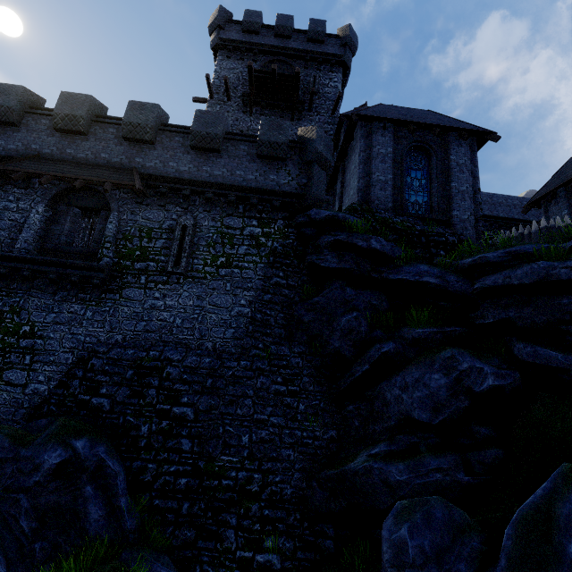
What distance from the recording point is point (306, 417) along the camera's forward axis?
33.6 ft

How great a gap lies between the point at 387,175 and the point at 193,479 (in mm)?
14475

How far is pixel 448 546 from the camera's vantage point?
14.8 feet

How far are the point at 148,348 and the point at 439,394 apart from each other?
10.0m

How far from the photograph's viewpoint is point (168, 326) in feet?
37.4

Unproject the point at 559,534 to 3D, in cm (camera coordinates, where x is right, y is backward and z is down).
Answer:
(375, -392, 340)

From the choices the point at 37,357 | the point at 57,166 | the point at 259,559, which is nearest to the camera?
the point at 259,559

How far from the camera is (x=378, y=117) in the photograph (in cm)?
1380

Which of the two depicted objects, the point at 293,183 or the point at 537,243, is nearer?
the point at 537,243

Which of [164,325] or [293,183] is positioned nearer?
[164,325]

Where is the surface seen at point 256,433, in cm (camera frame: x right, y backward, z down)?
(-102, -1005, 516)

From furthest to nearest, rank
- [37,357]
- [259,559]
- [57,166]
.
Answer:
[57,166]
[37,357]
[259,559]

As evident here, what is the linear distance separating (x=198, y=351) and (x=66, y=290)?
19.6ft

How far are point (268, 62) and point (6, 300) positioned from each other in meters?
23.2

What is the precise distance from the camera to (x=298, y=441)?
32.5ft

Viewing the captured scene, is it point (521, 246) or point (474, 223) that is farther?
point (474, 223)

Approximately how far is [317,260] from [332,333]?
2.96 metres

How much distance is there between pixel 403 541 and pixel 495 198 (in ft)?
106

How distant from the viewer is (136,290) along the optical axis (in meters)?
11.7

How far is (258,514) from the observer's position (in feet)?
29.7

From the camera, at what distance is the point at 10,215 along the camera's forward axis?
12172 mm

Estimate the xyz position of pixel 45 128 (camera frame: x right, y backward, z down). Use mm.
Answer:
(-10830, -12859, -7093)

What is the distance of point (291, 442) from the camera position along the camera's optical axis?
32.4 feet
